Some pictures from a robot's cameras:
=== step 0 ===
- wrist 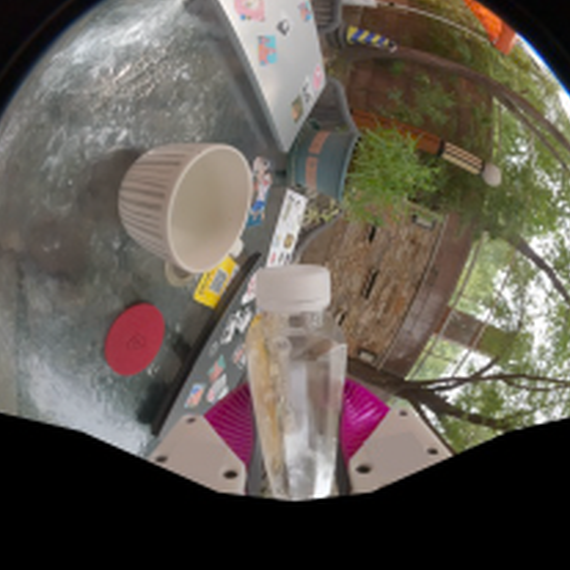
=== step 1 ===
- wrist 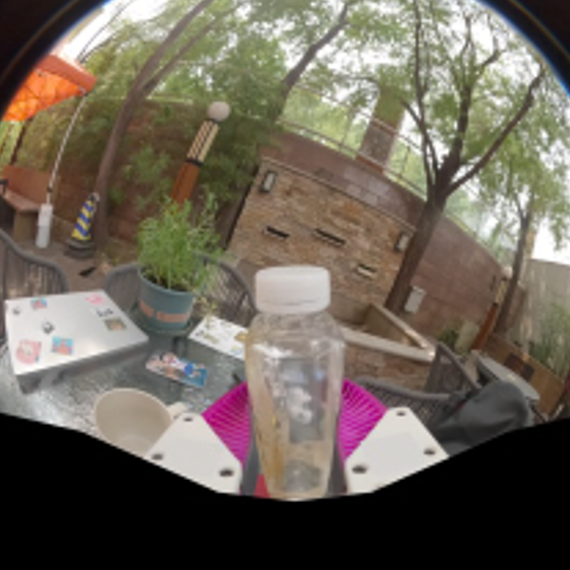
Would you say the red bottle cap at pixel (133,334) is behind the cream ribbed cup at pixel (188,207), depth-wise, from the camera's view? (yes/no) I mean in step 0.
Yes.

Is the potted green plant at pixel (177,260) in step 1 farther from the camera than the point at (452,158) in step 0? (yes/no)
No.

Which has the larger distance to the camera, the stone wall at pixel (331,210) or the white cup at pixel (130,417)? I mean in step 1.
The stone wall.

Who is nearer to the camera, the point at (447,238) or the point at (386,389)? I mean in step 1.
The point at (386,389).

